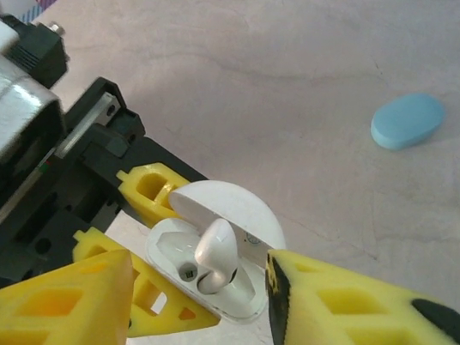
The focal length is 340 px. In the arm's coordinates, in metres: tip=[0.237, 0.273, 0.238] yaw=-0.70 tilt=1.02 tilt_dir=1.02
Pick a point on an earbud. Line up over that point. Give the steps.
Earbud: pixel (217, 246)
Spot straight below the gripper: (217, 281)
Error right in the picture ≈ 0.002 m
Error up in the picture ≈ 0.010 m
Picture right, in the arm's axes = (cos(yaw), sin(yaw)) = (cos(-0.70), sin(-0.70)) = (0.765, -0.644)
Picture up, in the arm's axes = (-sin(yaw), cos(yaw)) = (0.644, 0.765)
Move = error right × picture right + error up × picture up = 0.002 × (0.765, -0.644) + 0.010 × (0.644, 0.765) = (0.008, 0.006) m
Target = tip + move = (0.237, 0.273) + (0.008, 0.006) = (0.245, 0.279) m
Distance to move = √(0.008² + 0.006²) = 0.010 m
Already lined up (within 0.02 m)? 0.010 < 0.02, so yes
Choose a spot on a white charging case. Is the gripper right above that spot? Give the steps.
White charging case: pixel (206, 201)
Spot straight below the gripper: (217, 281)
Error right in the picture ≈ -0.001 m
Error up in the picture ≈ 0.024 m
Picture right, in the arm's axes = (cos(yaw), sin(yaw)) = (cos(-0.70), sin(-0.70)) = (0.765, -0.644)
Picture up, in the arm's axes = (-sin(yaw), cos(yaw)) = (0.644, 0.765)
Move = error right × picture right + error up × picture up = -0.001 × (0.765, -0.644) + 0.024 × (0.644, 0.765) = (0.015, 0.019) m
Target = tip + move = (0.237, 0.273) + (0.015, 0.019) = (0.252, 0.292) m
Distance to move = √(0.015² + 0.019²) = 0.024 m
Lined up (within 0.02 m)? 0.024 ≥ 0.02, so no
